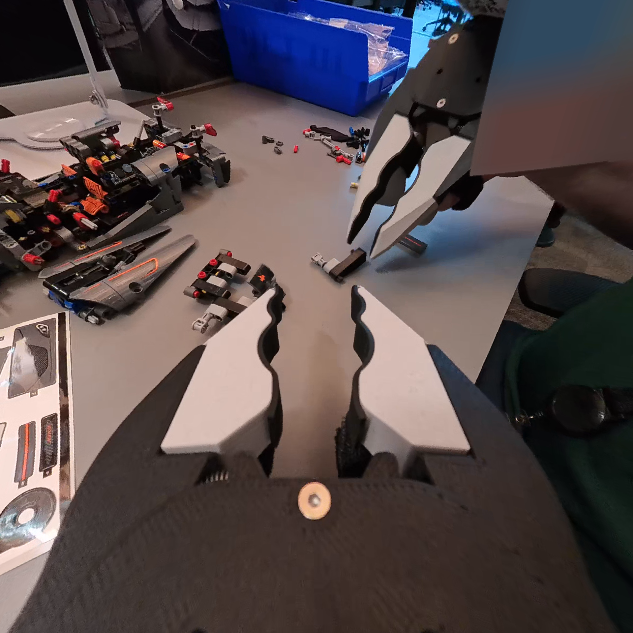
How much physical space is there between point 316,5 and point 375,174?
1.970 ft

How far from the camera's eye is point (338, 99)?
0.46 metres

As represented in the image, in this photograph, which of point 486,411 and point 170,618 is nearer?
point 170,618

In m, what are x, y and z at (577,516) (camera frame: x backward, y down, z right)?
(-0.152, 0.114, 0.149)

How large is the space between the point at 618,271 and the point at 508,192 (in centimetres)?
170.7

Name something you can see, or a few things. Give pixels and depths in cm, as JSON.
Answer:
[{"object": "sticker sheet", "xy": [30, 411], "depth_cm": 16.0}, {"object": "blue bin", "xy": [308, 51], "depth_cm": 42.5}, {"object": "large partly built car model", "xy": [103, 185], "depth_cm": 25.8}, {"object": "small dark tile", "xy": [412, 243], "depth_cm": 27.6}]

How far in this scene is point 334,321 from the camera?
0.22 m

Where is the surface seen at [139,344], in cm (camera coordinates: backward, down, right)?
(-19.1, 2.0, -12.7)

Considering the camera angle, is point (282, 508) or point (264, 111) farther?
point (264, 111)

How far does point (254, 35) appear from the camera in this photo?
0.45 meters

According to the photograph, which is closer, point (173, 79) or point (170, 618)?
point (170, 618)

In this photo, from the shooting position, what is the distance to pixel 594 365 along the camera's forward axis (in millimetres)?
185

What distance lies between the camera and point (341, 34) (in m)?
0.39

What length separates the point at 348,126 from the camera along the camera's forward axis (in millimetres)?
444

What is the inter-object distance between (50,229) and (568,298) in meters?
0.55

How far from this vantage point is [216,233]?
265 mm

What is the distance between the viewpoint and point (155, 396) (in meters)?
0.07

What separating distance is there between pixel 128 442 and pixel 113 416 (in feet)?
0.43
